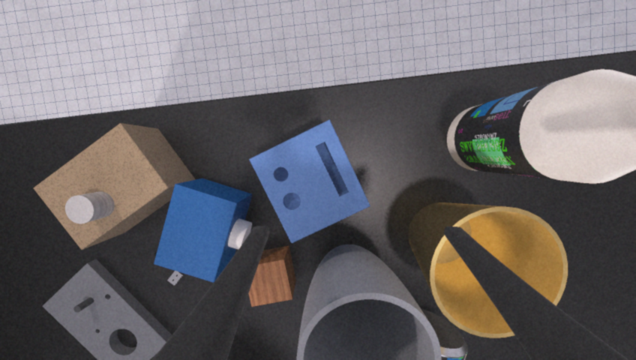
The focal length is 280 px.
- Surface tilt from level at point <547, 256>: 81°
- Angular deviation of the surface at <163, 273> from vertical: 90°
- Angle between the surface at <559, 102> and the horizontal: 62°
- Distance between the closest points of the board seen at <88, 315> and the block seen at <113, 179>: 4.2 cm
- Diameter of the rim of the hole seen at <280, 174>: 1.1 cm
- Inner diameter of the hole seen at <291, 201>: 1.3 cm
